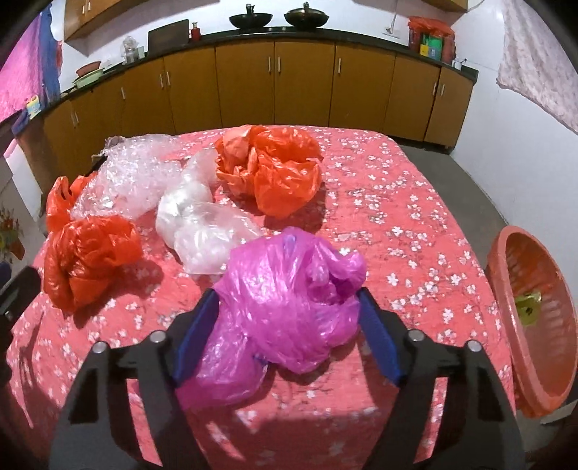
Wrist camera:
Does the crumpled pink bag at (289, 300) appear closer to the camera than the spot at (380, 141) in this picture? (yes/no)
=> Yes.
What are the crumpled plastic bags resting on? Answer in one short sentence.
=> They are resting on a table covered with a red floral cloth.
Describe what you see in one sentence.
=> Several crumpled plastic bags in purple, orange and clear or white lie on a table with a red floral cloth, with a dark gripper in the foreground and brown cabinets under a dark counter behind.
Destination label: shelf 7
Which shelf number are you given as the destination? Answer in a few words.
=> Shelf 7
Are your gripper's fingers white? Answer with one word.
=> No
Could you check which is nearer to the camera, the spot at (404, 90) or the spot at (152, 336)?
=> The spot at (152, 336).
